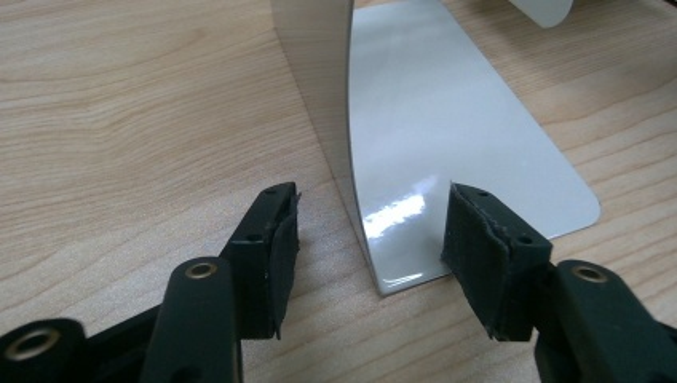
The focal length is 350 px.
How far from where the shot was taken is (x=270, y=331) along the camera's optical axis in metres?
0.07

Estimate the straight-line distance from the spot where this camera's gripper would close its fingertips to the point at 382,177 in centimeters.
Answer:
1.7

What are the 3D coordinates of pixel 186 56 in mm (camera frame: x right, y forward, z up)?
(-69, 156, 61)

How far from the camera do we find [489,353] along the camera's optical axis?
0.10 m

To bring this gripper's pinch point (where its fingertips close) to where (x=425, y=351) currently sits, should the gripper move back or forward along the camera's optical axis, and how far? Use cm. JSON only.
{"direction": "back", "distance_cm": 1.8}

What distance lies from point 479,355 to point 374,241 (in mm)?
43

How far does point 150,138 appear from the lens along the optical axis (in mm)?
131

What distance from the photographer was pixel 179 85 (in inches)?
5.75

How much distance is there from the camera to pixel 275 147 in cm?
13.0

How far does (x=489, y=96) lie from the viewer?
147 mm

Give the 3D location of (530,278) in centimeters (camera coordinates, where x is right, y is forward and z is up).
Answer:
(3.6, 6.5, -1.6)

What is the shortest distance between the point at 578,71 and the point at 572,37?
25 mm

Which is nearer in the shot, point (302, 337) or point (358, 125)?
point (302, 337)

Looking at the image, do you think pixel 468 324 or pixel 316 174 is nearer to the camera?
pixel 468 324

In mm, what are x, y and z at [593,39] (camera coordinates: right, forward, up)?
(126, 170, 75)

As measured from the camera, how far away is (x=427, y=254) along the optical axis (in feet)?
0.36

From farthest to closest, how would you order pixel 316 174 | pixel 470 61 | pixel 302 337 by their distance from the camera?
pixel 470 61 > pixel 316 174 > pixel 302 337

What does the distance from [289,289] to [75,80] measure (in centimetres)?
13.6

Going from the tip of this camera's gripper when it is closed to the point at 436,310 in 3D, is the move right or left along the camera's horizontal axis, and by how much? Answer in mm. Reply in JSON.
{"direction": "right", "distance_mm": 19}

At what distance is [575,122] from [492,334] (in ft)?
0.37

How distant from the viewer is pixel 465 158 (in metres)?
0.13

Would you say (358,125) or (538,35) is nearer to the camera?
(358,125)

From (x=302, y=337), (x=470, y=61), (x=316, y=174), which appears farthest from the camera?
(x=470, y=61)

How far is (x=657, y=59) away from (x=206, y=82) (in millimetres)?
207

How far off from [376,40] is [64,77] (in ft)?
0.45

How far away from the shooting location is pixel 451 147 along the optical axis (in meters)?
0.13

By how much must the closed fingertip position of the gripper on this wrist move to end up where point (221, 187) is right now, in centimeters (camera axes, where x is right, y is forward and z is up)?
(-5.0, 0.7, 0.9)
